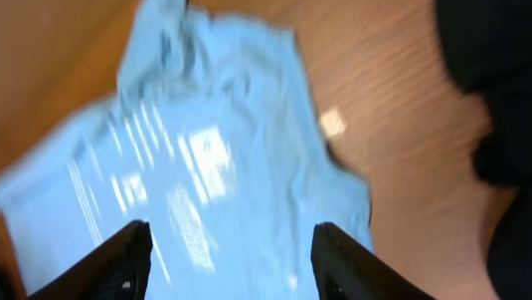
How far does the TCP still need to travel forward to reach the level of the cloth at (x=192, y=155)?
0.319 m

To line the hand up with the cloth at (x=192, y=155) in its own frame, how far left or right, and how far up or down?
0.056 m left, then 0.164 m down

